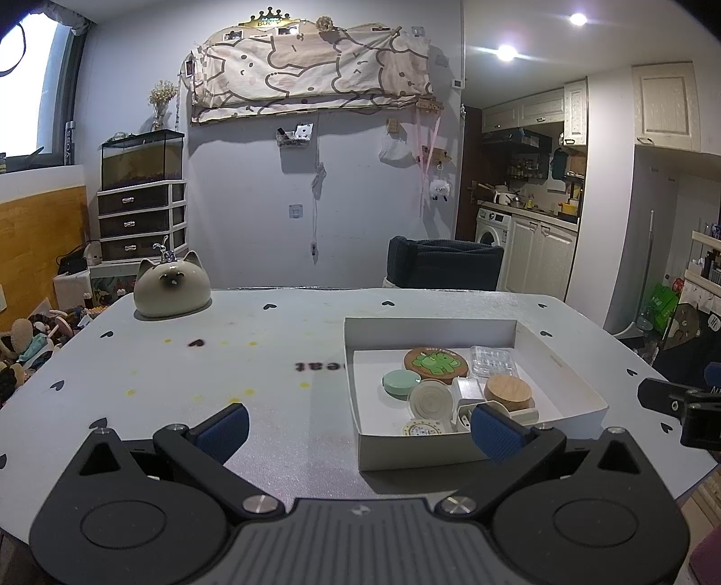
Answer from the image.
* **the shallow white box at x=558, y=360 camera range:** 0.443 meters
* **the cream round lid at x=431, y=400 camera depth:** 0.376 meters
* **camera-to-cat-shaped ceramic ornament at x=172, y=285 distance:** 0.596 meters
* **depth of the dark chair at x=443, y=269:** 0.970 meters
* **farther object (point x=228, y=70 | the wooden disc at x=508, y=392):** Point x=228, y=70
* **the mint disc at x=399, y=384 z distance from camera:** 0.429 meters
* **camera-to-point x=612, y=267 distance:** 1.516 meters
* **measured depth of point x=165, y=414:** 0.361 meters
